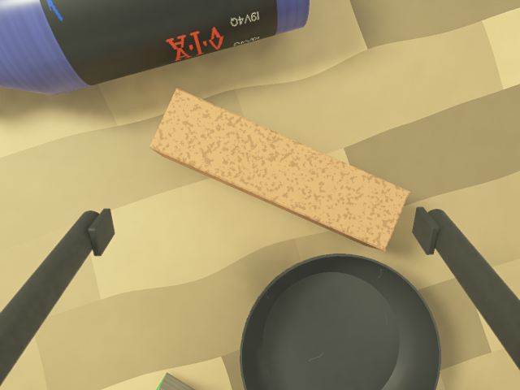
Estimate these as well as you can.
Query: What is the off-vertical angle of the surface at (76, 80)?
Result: approximately 6°
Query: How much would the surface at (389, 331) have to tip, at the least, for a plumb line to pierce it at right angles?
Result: approximately 0°
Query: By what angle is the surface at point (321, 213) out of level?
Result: approximately 0°
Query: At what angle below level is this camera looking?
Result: approximately 87°
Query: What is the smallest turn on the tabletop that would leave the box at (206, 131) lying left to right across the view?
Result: approximately 24°
